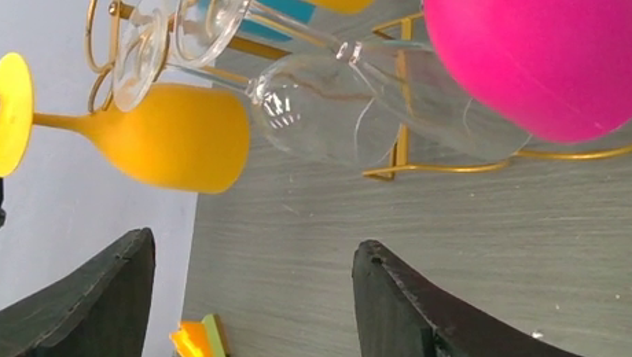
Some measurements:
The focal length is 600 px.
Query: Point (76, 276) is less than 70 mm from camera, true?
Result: No.
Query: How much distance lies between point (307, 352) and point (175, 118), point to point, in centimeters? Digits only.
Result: 37.4
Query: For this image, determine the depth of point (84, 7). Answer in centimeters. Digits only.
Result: 92.4
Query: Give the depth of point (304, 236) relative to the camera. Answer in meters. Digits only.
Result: 0.722
